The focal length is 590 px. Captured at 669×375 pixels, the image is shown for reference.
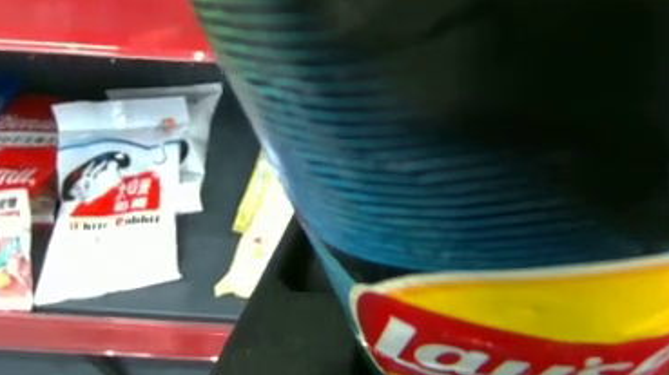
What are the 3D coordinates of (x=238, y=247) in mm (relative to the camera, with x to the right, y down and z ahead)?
(-95, 60, 634)

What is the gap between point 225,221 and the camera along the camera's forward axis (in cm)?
67.4

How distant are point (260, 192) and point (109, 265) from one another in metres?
0.16

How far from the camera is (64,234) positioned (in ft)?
2.15

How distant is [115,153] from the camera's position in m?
0.68

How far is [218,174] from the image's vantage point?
70.5cm

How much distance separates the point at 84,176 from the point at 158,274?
135 millimetres

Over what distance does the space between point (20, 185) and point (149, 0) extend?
479 millimetres

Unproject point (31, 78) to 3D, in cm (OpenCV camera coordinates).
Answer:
(-37.3, -13.8, 79.4)

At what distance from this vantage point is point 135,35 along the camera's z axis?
10.71 inches

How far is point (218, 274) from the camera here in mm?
643

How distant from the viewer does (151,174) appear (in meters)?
0.66

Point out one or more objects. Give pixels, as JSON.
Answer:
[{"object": "held can", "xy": [572, 173]}]

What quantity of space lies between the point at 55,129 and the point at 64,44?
0.50 m

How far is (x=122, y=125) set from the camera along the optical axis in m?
0.70
